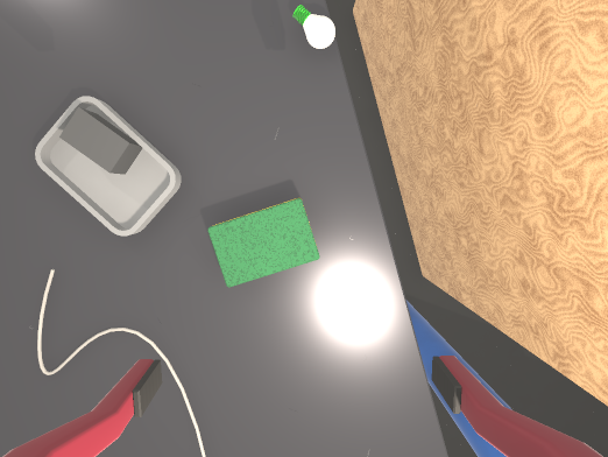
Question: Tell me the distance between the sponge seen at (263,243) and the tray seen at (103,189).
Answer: Straight line: 18.6 centimeters.

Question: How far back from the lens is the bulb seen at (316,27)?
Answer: The depth is 31.7 centimeters.

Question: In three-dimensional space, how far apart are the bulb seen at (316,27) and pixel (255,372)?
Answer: About 36.4 centimeters, straight-line.

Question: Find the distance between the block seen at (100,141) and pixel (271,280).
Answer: roughly 22.1 centimeters

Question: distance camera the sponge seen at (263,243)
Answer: That's 33.6 centimeters.

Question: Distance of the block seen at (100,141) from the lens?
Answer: Estimated at 32.2 centimeters.

